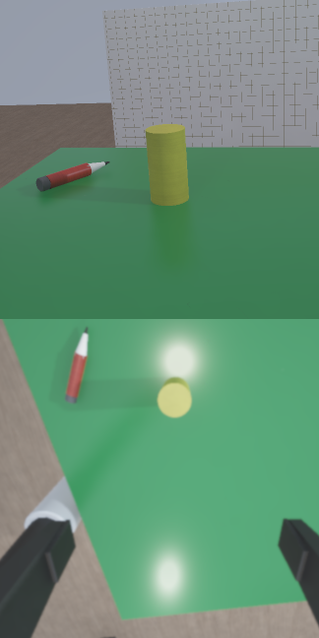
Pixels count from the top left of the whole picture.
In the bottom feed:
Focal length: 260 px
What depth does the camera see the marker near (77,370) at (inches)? The marker near (77,370) sits about 15.7 inches away.
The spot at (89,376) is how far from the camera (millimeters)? 419 millimeters.
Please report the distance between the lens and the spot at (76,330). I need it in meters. That's 0.392 meters.
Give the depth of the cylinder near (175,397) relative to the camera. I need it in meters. Looks like 0.342 meters.
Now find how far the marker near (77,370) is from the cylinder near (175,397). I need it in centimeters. ~16.3 centimeters
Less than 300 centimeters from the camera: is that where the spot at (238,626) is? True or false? True
